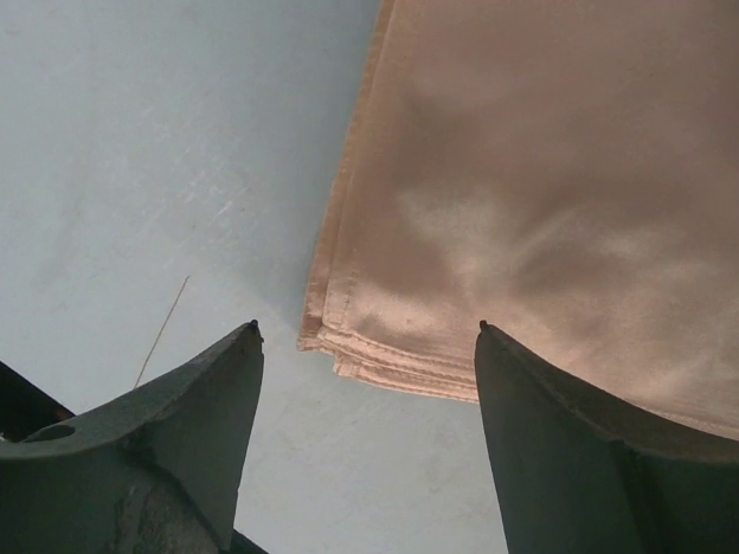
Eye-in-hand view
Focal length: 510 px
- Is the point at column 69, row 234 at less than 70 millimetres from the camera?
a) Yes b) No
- b
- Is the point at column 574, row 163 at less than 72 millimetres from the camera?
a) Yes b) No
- b
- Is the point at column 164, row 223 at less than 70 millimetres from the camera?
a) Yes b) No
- b
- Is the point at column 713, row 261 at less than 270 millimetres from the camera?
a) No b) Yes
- b
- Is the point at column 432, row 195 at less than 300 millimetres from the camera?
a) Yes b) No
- a
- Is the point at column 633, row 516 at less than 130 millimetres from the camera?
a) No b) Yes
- b
